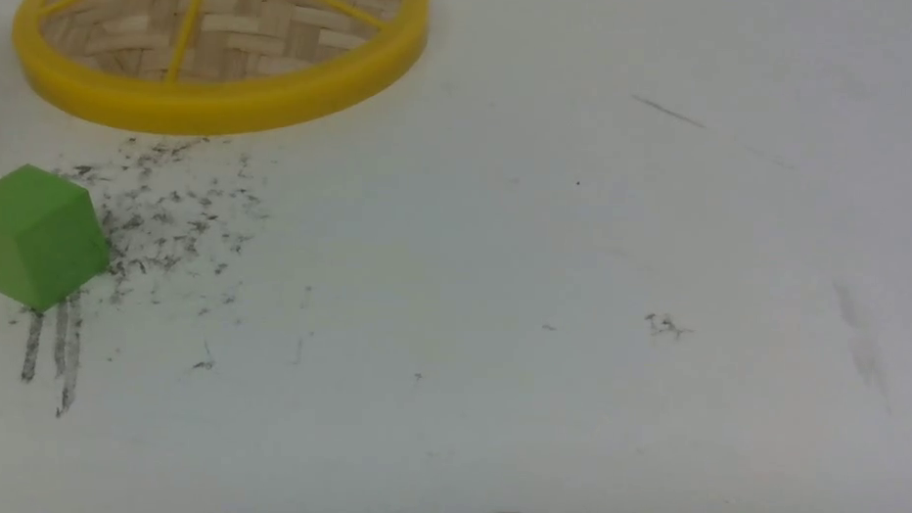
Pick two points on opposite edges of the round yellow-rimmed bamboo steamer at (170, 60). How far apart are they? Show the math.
Real size ≈ 19.3 cm
Opposite edges: (22, 60), (415, 60)
Apparent size = 415 − 22 = 393 px
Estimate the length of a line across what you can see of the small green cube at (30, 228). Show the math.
Real size ≈ 4.8 cm
Opposite edges: (4, 177), (65, 297)
Apparent size = √((65 − 4)² + (297 − 177)²) = 135 px
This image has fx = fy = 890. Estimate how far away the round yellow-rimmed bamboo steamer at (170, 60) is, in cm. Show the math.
Distance = focal length × real size / apparent size = 890 × 19.3 / 393 = 43.7 cm
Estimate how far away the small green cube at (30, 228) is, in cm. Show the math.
Distance = focal length × real size / apparent size = 890 × 4.8 / 135 = 31.6 cm
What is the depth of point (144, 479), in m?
0.27
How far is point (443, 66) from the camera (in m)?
0.45
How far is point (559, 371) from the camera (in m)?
0.30
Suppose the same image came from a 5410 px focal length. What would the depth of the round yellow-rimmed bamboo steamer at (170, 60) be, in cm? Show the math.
Distance = focal length × real size / apparent size = 5410 × 19.3 / 393 = 265.7 cm
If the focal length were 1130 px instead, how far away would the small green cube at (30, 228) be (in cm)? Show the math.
Distance = focal length × real size / apparent size = 1130 × 4.8 / 135 = 40.2 cm
